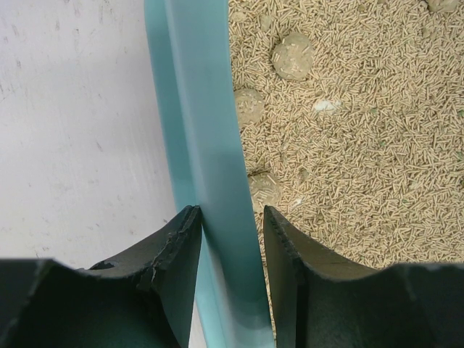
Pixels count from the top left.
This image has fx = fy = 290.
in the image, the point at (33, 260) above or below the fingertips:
below
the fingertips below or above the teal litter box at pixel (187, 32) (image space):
below
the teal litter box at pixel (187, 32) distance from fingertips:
3.4 in
